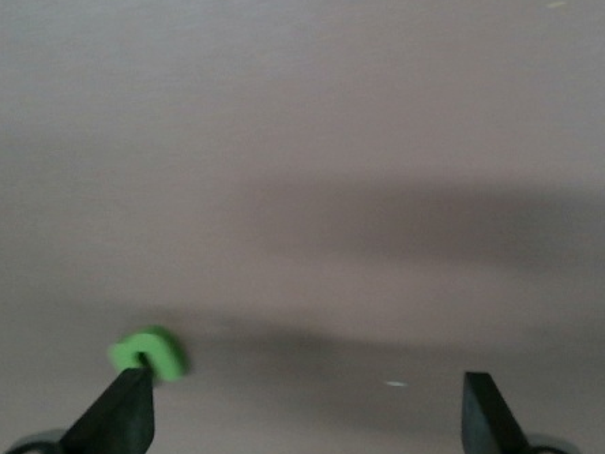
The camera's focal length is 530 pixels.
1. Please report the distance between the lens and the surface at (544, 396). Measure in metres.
Around 0.220 m
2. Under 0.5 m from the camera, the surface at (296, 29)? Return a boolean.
True
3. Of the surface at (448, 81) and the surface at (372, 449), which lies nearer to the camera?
The surface at (448, 81)
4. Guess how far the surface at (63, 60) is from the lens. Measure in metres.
Around 0.206 m
